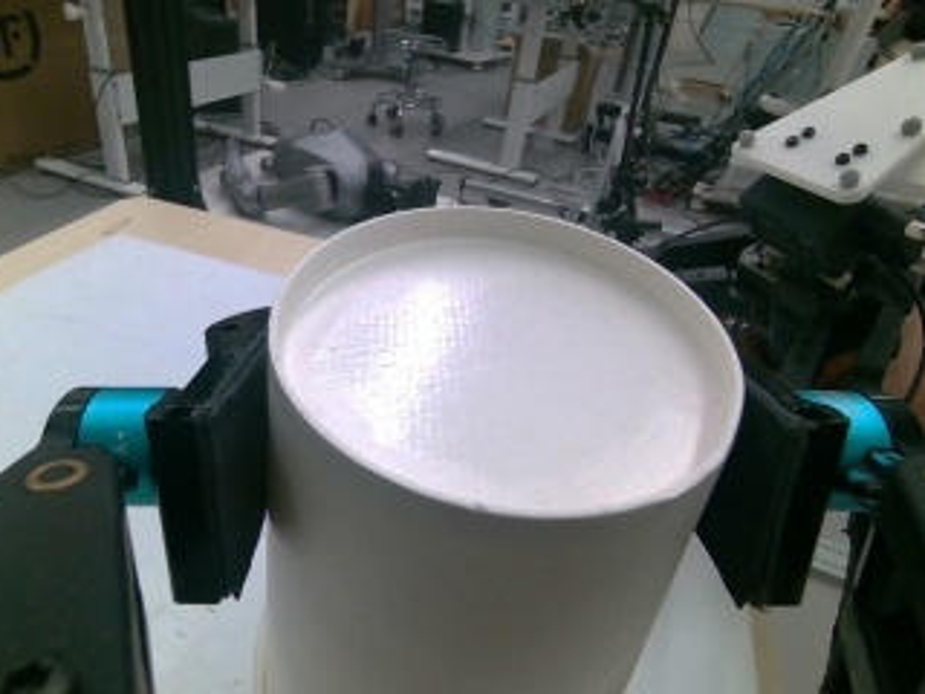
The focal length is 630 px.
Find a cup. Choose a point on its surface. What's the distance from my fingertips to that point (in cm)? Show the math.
Where the fingertips would meet: at (461, 388), depth ~ 11.4 cm
Cup: at (495, 360), depth ~ 8.5 cm
Ahead = object depth - fingertip depth = 8.5 - 11.4 = -2.9 cm
Right of the fingertips ~ 0.2 cm
Down from the fingertips ~ -0.6 cm
Straight-line distance = sqrt(ahead**2 + right**2 + down**2) = sqrt((-2.9)**2 + 0.2**2 + (-0.6)**2) = 3.0 cm
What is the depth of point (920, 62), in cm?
22.5
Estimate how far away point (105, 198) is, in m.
2.062
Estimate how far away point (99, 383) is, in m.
0.377
